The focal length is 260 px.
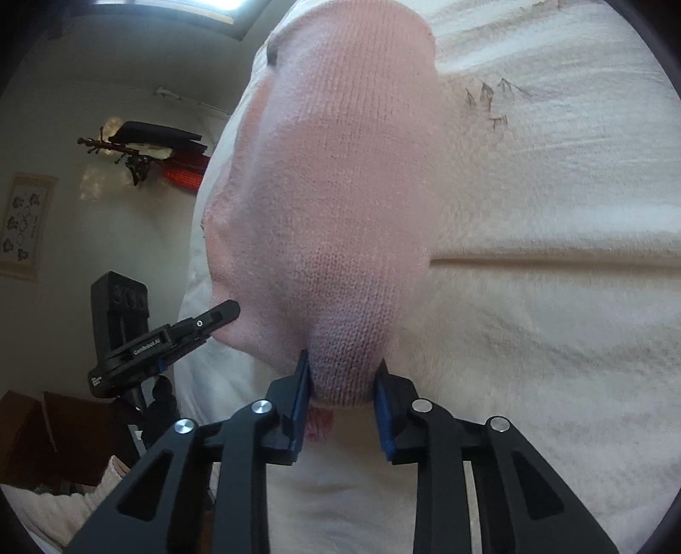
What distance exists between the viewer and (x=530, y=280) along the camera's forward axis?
0.084 meters

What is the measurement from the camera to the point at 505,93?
0.103 meters

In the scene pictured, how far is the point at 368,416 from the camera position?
0.134 metres

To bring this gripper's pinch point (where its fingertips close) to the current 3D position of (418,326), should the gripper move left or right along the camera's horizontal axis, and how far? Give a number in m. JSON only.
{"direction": "right", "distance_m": 0.035}

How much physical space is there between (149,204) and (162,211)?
140 mm

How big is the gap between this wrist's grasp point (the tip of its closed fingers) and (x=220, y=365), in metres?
0.220

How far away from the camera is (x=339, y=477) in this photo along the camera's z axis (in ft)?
0.457

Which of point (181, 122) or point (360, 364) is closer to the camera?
point (360, 364)

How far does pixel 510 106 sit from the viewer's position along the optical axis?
0.101 m

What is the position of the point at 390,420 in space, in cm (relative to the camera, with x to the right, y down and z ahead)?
(1.5, 4.2, 7.4)

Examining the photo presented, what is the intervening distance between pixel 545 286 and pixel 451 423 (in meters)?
0.063

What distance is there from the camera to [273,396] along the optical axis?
0.285 ft

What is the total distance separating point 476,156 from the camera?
11.6 cm

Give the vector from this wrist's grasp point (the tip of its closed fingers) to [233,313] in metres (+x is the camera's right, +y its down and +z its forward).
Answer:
(-0.082, -0.018, 0.053)

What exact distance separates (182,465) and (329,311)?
3.02 inches

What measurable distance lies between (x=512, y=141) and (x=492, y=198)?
0.042 metres

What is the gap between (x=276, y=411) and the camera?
7.7 cm

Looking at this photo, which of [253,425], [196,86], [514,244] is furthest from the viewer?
[196,86]

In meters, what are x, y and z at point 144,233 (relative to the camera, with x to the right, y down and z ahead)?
(-1.648, -0.457, 1.683)

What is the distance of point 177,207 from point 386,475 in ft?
7.814

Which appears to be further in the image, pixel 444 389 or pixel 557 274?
pixel 444 389

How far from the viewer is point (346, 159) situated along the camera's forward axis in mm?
98

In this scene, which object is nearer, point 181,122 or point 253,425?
point 253,425

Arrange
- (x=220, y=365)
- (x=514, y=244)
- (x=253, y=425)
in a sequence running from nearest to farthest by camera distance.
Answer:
(x=253, y=425), (x=514, y=244), (x=220, y=365)

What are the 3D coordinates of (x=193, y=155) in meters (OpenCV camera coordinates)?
(-1.134, -1.008, 1.568)

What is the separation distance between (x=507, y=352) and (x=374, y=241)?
2.77 inches

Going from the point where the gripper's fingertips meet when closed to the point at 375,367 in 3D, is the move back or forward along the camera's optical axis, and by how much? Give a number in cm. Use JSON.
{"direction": "back", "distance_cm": 2.7}
